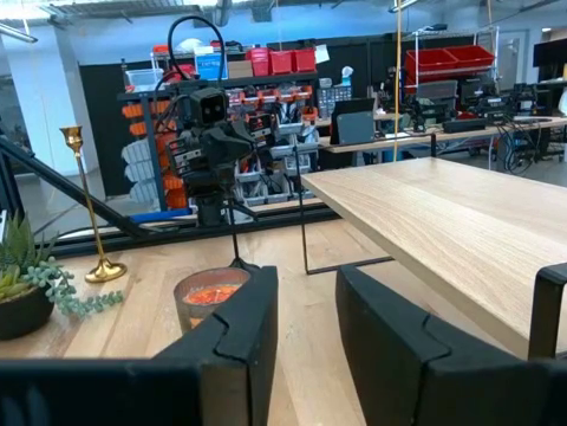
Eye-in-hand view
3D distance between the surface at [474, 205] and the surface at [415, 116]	267.4 cm.
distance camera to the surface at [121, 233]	77.3 cm.
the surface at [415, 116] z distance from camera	279.8 cm.
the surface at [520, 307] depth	18.3 cm.
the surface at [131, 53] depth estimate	432.7 cm.
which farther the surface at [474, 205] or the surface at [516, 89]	The surface at [516, 89].
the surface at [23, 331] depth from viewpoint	46.1 cm.
